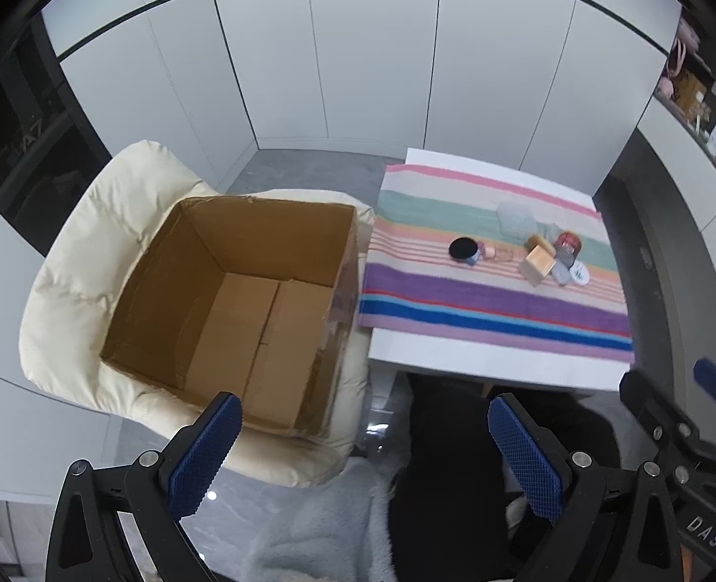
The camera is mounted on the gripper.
Please report the distance between the lens and the point at (x=509, y=123).
[a] 1.69 m
[b] 0.98 m
-> [b] 0.98 m
Please report the distance between the lens and the point at (x=303, y=297).
[a] 0.12 m
[b] 0.06 m
[c] 0.25 m
[d] 0.54 m
-> [d] 0.54 m
Please report the distance between the lens and the point at (x=214, y=80).
[a] 5.89 m
[b] 3.19 m
[c] 1.73 m
[d] 0.94 m
-> [d] 0.94 m
Please report the distance between the lens and the point at (x=536, y=162).
[a] 0.58 m
[b] 2.03 m
[c] 1.09 m
-> [c] 1.09 m
Please report the distance between the lens and the point at (x=264, y=164).
[a] 1.39 m
[b] 2.39 m
[c] 4.11 m
[d] 0.81 m
-> [a] 1.39 m
Please report the distance between the lens and the point at (x=567, y=303).
[a] 0.47 m
[b] 0.92 m
-> [a] 0.47 m
